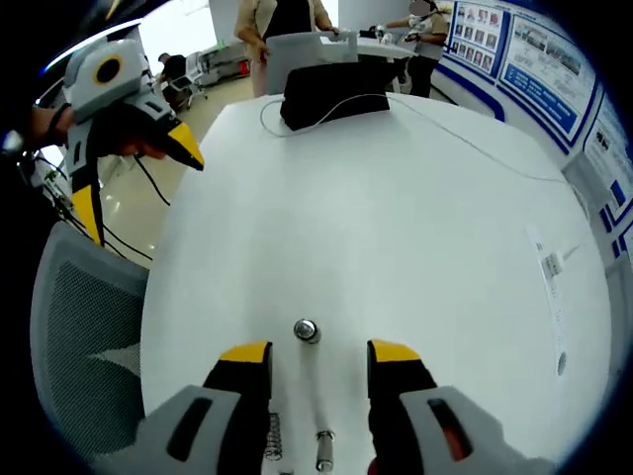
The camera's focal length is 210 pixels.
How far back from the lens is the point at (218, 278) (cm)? 20.2 cm
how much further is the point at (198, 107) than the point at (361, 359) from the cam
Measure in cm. 209.2 cm
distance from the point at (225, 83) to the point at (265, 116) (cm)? 408.8 cm
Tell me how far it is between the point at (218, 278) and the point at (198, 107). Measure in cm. 344.4 cm
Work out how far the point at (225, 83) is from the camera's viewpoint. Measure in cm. 277.9 cm
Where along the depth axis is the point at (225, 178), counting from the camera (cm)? 27.5 cm
